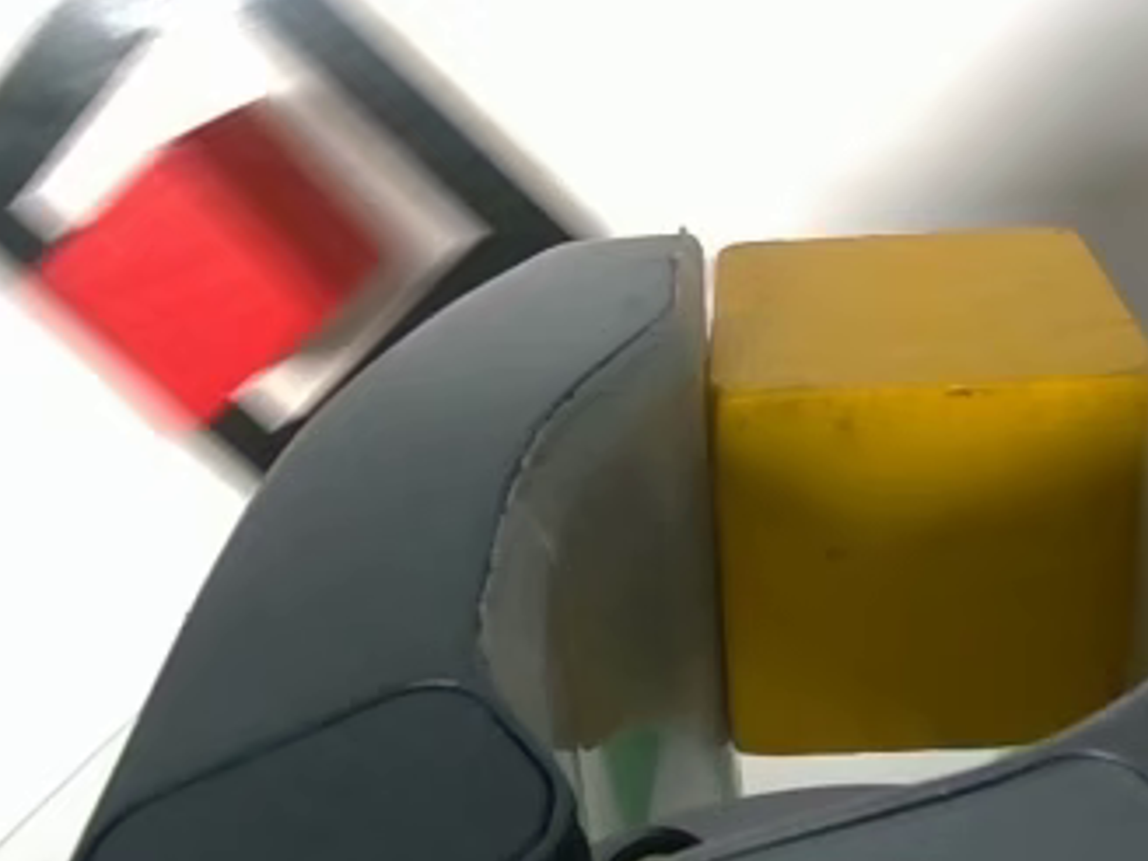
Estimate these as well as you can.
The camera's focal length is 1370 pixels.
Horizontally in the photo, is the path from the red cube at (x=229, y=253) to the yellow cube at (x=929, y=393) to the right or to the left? Right
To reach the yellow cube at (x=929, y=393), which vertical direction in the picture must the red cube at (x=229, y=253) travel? Down
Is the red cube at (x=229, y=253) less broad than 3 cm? No
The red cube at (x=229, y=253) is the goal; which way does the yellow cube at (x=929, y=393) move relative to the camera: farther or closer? Farther
